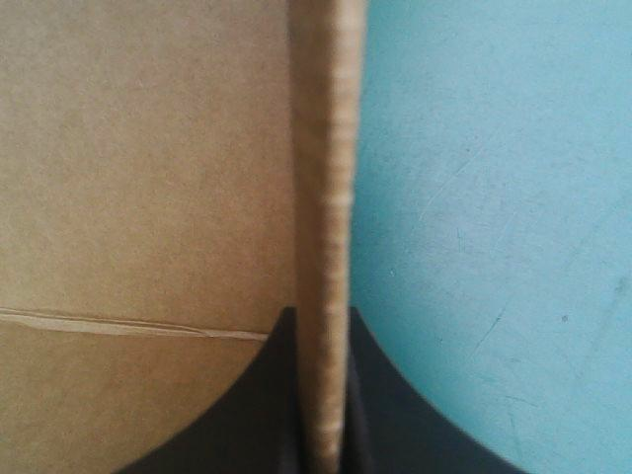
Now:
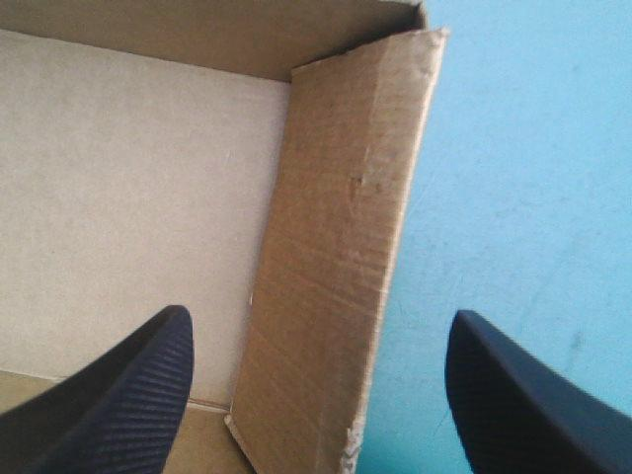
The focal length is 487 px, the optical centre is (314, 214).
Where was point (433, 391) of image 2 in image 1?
[479, 310]
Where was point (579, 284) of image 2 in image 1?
[626, 234]
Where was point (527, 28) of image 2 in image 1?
[591, 17]
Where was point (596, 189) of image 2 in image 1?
out of view
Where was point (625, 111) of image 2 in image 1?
out of view
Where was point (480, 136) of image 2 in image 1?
[543, 99]
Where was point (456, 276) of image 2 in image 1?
[511, 213]
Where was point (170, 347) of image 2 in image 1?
on the gripper
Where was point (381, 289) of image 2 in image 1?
moved
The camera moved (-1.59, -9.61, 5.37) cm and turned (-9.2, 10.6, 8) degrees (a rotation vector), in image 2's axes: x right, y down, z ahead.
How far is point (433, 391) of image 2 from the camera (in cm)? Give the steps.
Match in image 1: (479, 310)
Lens distortion: small
Without the rotation = (479, 310) rotated by (9.2, -10.6, -8) degrees = (388, 212)
Parallax in y = 212 − 391 = -179 px
Pixels from centre = 212 − 214 = -2 px
Depth = (focal length × move down − pixels from centre × move ahead) / parallax = (487 × (-9.61) − (-2) × 5.37) / (-179) = (-4680.07 − (-10.74)) / (-179) = -4669.33 / (-179) = 26.1 cm
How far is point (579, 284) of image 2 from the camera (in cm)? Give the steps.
Match in image 1: (626, 234)
Lens distortion: small
Without the rotation = (626, 234) rotated by (9.2, -10.6, -8) degrees = (509, 123)
Parallax in y = 123 − 284 = -161 px
Pixels from centre = 123 − 214 = -91 px
Depth = (focal length × move down − pixels from centre × move ahead) / parallax = (487 × (-9.61) − (-91) × 5.37) / (-161) = (-4680.07 − (-488.67)) / (-161) = -4191.4 / (-161) = 26.0 cm
